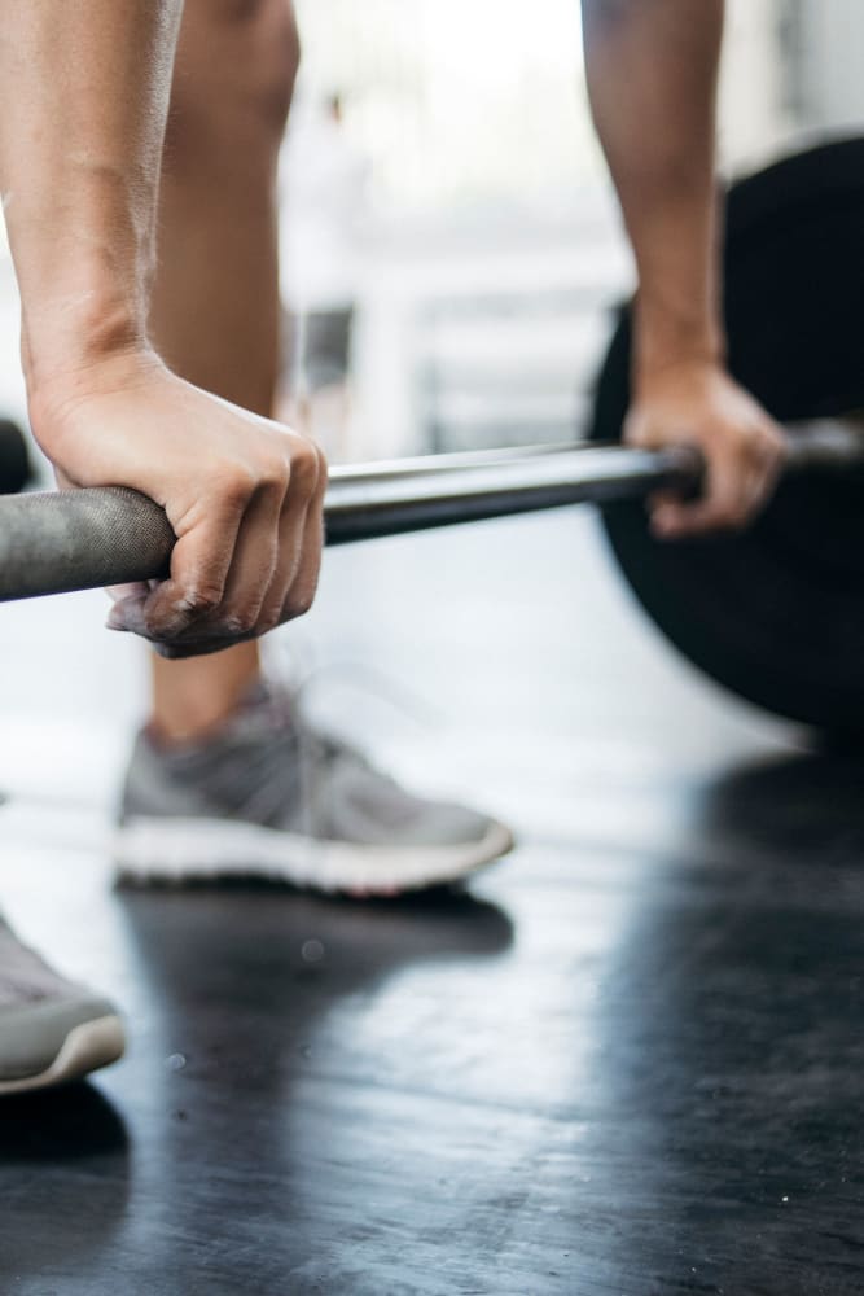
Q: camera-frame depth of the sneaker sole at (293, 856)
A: approx. 4.8 feet
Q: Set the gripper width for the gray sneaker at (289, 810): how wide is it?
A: approx. 0.4 feet
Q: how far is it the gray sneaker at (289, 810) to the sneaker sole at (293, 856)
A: approx. 0.1 feet
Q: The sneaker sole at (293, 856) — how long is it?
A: approx. 0.8 feet
